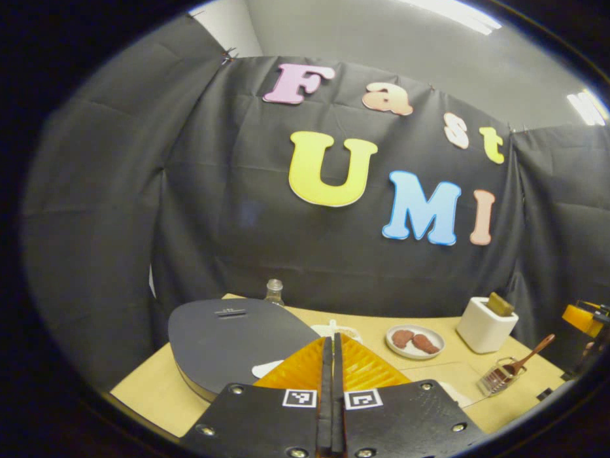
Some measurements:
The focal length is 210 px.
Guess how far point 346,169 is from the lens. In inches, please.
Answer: 32.0 in
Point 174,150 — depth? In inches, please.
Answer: 28.7 in
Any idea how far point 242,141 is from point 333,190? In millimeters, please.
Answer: 448 mm
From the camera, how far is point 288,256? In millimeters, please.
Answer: 815 mm
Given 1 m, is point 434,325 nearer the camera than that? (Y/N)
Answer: Y
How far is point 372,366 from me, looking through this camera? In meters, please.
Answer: 0.089 m
